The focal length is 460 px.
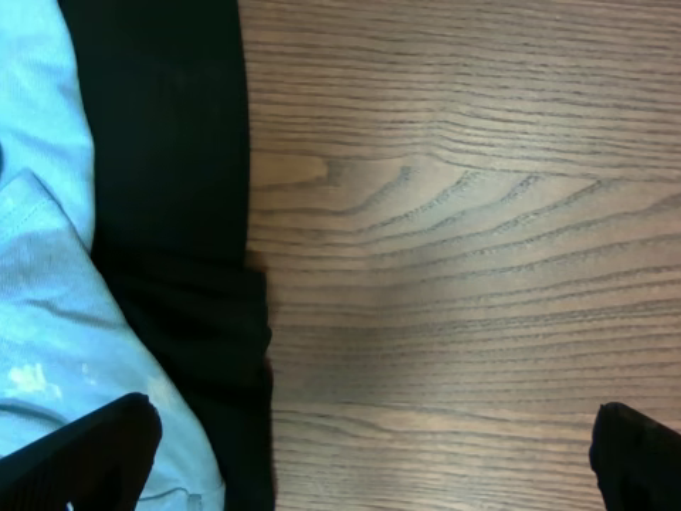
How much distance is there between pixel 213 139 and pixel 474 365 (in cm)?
16.7

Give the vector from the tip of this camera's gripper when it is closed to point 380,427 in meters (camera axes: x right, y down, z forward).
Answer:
(0.015, 0.055, 0.141)

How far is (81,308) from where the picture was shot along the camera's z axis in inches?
8.11

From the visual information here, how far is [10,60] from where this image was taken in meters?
0.213

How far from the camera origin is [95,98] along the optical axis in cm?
21.5

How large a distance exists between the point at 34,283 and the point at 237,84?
12.4cm

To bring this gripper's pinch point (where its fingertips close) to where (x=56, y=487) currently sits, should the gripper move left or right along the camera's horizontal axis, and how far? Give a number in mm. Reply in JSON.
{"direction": "left", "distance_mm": 48}

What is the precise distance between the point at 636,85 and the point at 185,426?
0.269 meters

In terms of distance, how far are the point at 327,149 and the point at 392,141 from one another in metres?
0.031

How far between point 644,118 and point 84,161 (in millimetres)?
264

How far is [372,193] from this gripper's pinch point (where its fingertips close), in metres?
0.143

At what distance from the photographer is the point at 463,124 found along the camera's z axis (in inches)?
8.50

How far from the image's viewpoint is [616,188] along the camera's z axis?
21.4 centimetres

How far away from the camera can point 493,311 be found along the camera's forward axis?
0.225 meters

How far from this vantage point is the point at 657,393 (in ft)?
0.732

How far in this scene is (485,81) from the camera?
0.213 meters

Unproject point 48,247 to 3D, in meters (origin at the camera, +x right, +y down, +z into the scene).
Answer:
(-0.127, -0.003, 0.210)

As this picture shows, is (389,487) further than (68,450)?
Yes

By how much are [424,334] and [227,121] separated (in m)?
0.139

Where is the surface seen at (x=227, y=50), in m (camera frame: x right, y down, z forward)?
(-0.051, -0.094, 0.214)

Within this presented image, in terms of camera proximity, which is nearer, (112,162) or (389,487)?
(112,162)

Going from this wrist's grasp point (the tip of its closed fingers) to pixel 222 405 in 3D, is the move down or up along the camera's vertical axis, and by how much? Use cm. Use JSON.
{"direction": "down", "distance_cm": 3.8}

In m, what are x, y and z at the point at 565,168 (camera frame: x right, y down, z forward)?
(0.109, -0.042, 0.214)

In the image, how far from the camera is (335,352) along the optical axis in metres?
0.233

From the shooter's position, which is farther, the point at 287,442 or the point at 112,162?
the point at 287,442
